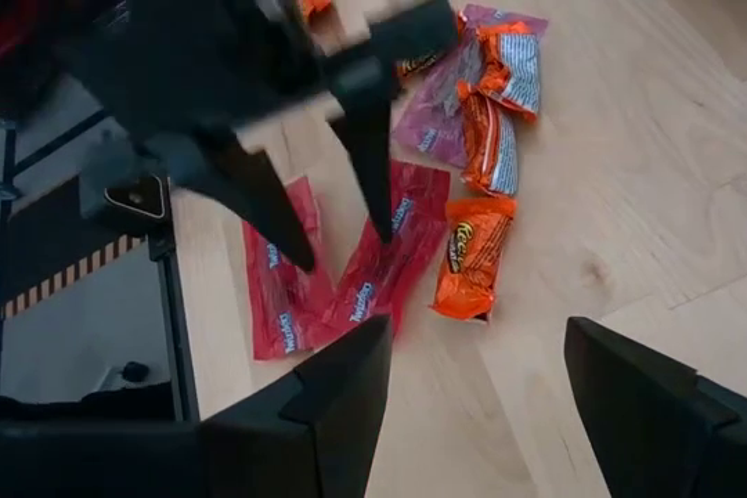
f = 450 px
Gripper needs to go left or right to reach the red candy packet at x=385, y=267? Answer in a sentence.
For alignment with the red candy packet at x=385, y=267, the direction of travel is left.
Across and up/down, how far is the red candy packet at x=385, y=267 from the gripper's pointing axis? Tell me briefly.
Go 4.2 centimetres to the left and 4.6 centimetres down.
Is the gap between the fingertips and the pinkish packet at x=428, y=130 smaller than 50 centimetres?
yep
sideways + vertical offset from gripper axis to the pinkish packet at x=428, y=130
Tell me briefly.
You'd move 1.7 centimetres to the left and 2.7 centimetres up.
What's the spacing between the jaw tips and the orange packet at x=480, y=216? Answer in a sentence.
The Euclidean distance from the gripper fingertips to the orange packet at x=480, y=216 is 13.9 centimetres.
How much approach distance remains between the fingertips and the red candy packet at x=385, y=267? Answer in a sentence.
In the pointing direction, the distance still to close between the jaws and the red candy packet at x=385, y=267 is 15.0 centimetres.
